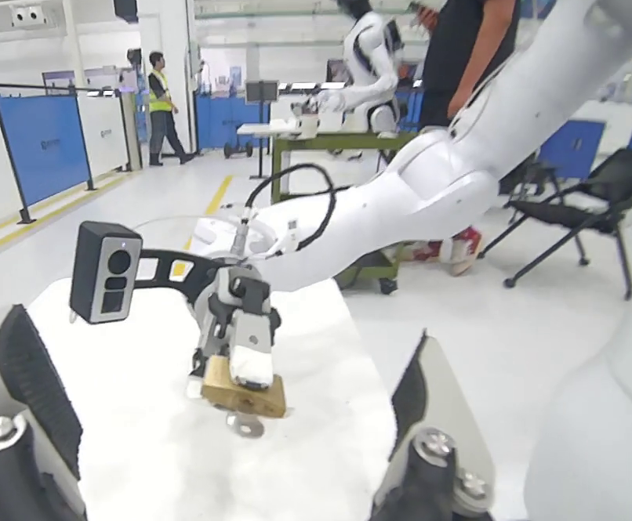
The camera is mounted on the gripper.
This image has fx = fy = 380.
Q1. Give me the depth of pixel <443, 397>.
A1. 10.2 centimeters

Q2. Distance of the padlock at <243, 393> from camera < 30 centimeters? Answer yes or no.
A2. yes

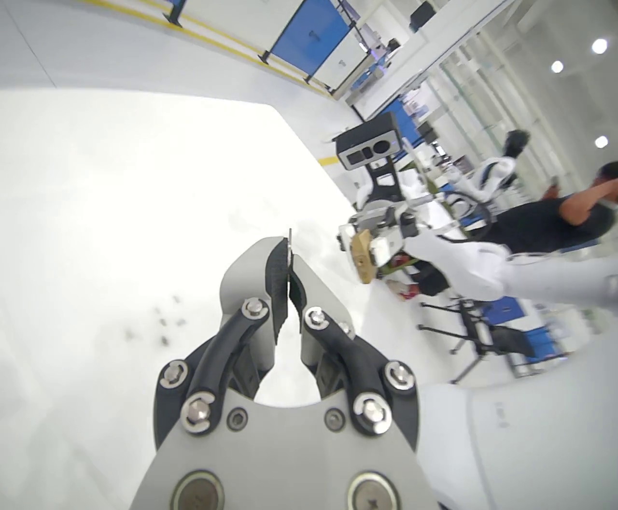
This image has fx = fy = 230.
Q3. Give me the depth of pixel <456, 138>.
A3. 455.0 centimeters

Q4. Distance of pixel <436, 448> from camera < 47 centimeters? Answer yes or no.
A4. yes

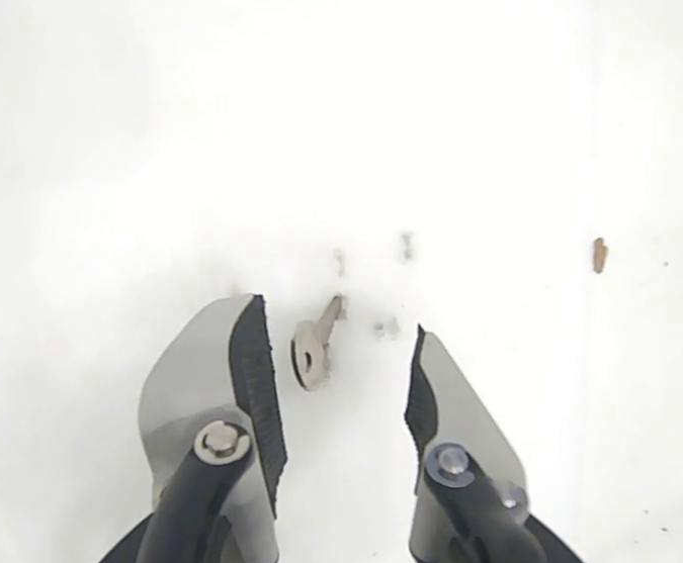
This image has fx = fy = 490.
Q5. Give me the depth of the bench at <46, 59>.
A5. 11.7 centimeters

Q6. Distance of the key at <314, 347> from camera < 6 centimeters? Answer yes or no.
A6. no

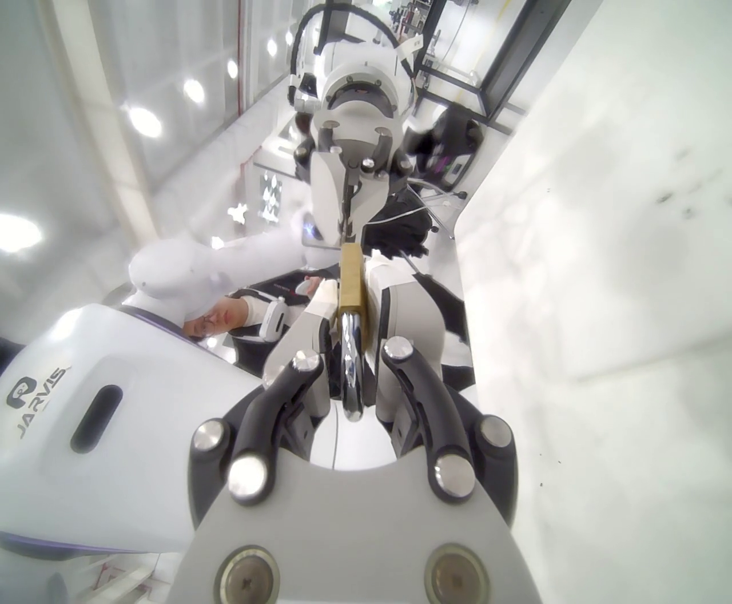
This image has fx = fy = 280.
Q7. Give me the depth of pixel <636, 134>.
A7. 21.5 centimeters

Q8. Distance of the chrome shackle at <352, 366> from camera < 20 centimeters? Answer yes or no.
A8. yes

